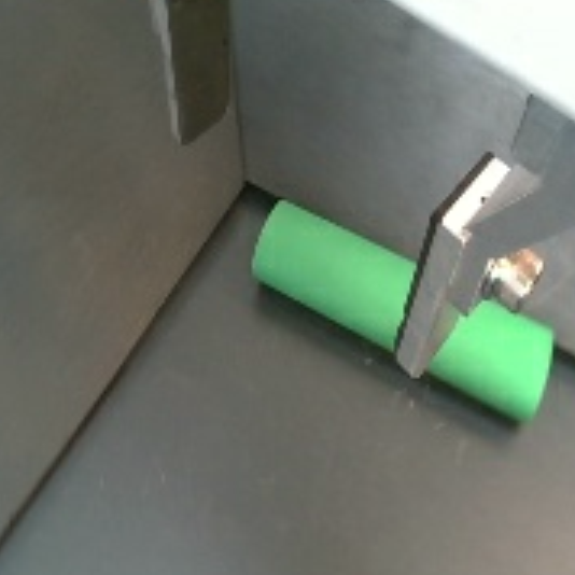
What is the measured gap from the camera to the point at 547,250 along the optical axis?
0.882 ft

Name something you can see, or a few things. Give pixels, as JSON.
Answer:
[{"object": "peg", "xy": [395, 308]}]

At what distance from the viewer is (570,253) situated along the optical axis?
0.266m

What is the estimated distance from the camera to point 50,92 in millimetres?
240

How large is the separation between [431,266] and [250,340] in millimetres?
165

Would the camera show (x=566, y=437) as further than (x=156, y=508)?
Yes

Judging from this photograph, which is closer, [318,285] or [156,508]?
[156,508]

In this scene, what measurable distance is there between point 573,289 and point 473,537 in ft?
0.366

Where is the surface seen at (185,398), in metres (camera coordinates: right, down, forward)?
(-0.052, 0.043, 0.255)

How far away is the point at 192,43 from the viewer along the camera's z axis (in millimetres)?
170

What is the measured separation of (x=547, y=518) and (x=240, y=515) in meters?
0.141

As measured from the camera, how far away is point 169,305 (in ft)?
0.929

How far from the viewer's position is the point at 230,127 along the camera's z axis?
1.042ft

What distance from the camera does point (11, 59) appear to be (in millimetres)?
229

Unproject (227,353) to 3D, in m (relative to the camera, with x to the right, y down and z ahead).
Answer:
(-0.032, 0.027, 0.269)

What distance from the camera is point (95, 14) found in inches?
10.23

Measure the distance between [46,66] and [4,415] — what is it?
0.125m
